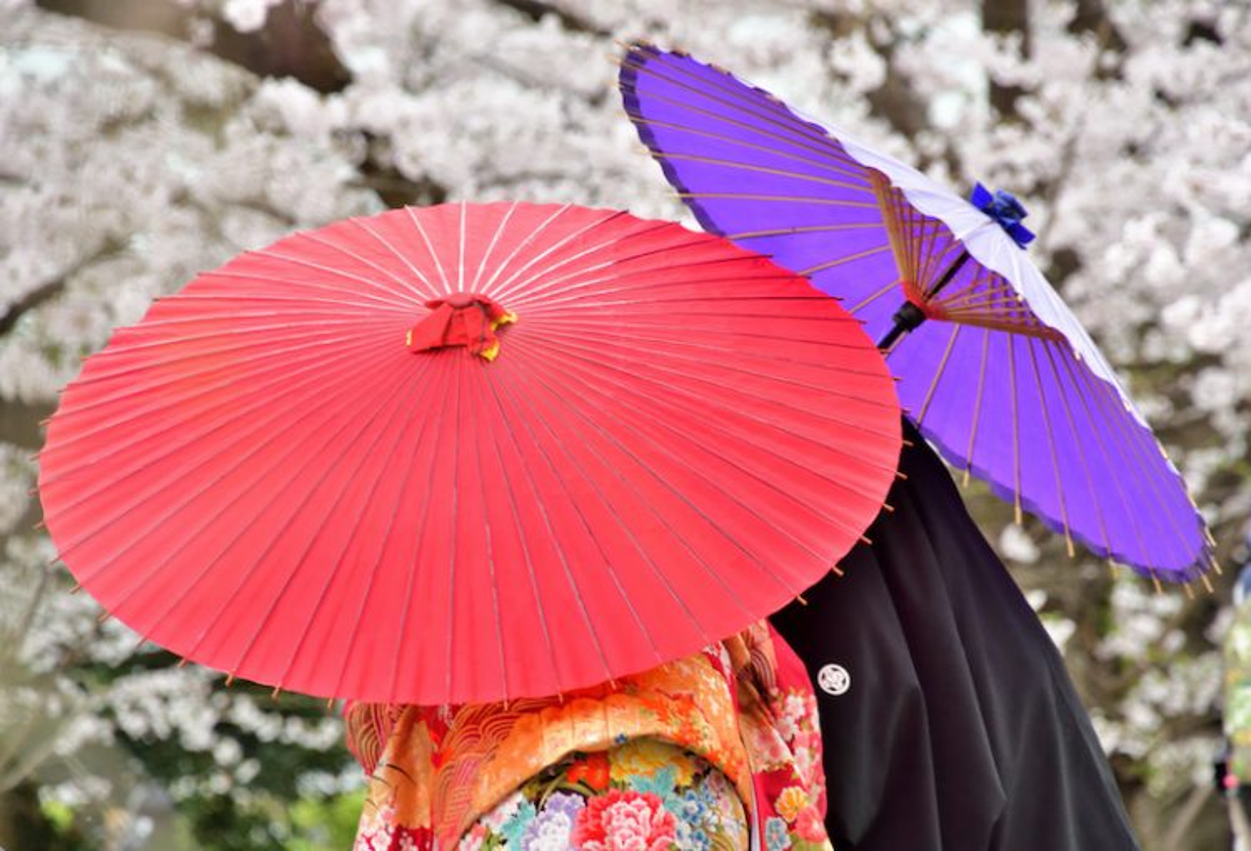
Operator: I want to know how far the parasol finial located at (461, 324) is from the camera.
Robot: roughly 2.52 m
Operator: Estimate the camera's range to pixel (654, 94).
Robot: roughly 3.16 m
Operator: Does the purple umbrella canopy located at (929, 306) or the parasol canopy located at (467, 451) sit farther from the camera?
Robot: the purple umbrella canopy
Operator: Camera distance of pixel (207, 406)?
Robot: roughly 2.57 m
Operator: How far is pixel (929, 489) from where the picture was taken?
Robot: roughly 2.96 m
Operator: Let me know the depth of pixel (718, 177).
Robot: roughly 3.25 m
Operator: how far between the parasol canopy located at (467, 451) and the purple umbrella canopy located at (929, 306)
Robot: roughly 0.87 m
